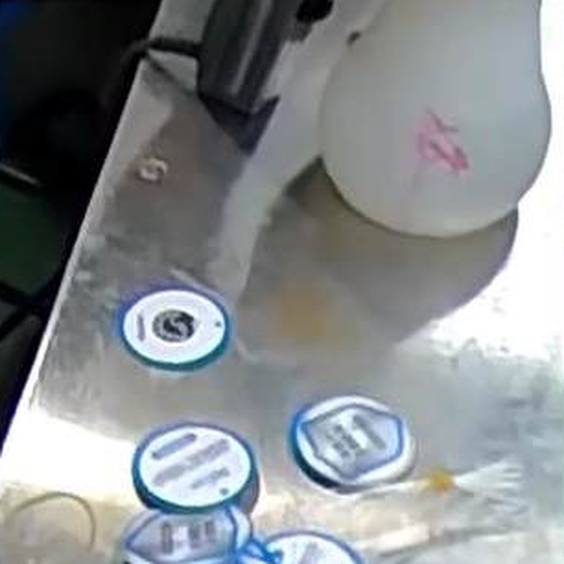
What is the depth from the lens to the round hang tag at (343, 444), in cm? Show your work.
Opposite edges: (288, 443), (415, 443)
True size parallel to the image plane ~ 5.3 cm
Apparent size = 415 - 288 = 127 px
Focal length ~ 1410 px
Depth = focal length * true size / apparent size = 1410 * 5.3 / 127 = 58.8 cm
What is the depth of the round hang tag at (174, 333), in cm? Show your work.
Opposite edges: (116, 327), (231, 327)
True size parallel to the image plane ~ 5.1 cm
Apparent size = 231 - 116 = 115 px
Depth = focal length * true size / apparent size = 1410 * 5.1 / 115 = 62.5 cm
